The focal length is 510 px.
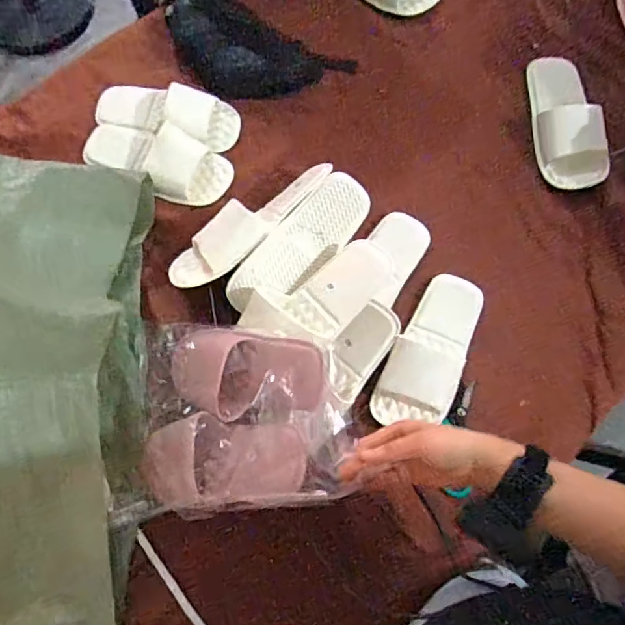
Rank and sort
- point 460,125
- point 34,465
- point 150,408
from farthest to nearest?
point 460,125
point 150,408
point 34,465

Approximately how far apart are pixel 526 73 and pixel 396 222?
361 millimetres

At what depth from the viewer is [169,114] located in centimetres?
78.4

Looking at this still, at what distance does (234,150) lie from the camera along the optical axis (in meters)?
0.824

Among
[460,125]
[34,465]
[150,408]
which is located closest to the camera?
[34,465]

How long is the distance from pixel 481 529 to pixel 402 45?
0.782 metres

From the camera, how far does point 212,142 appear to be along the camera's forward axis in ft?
2.729

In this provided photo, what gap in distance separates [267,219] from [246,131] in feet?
0.711

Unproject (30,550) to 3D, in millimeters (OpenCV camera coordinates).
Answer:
(-313, 264, 559)

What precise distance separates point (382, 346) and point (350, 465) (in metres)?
0.210

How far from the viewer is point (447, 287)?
0.704 metres

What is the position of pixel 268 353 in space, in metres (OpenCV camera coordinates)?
(-0.051, 0.048, 0.590)

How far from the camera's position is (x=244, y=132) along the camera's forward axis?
0.831m

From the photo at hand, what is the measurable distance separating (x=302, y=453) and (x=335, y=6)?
0.780 m

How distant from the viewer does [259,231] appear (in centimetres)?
69.2

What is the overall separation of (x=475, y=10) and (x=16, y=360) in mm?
887

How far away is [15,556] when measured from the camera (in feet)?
1.812

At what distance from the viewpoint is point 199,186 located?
2.605 ft

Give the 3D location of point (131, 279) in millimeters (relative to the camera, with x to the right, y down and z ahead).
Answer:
(-258, -46, 736)

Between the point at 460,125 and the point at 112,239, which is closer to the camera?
the point at 112,239

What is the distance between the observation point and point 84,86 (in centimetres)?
89.8

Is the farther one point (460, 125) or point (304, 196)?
point (460, 125)

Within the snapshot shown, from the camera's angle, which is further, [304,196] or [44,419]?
[304,196]
